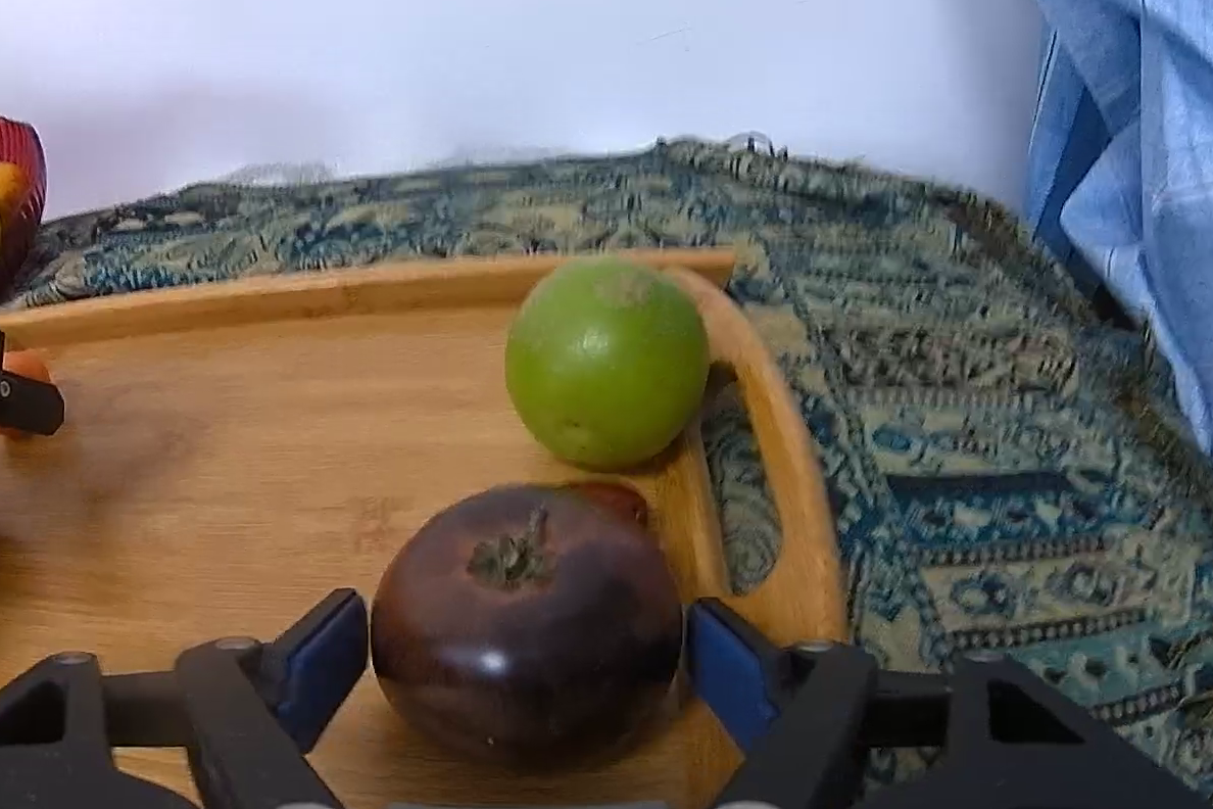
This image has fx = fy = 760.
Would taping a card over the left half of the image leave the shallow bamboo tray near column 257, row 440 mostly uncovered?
no
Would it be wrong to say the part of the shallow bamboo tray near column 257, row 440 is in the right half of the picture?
yes
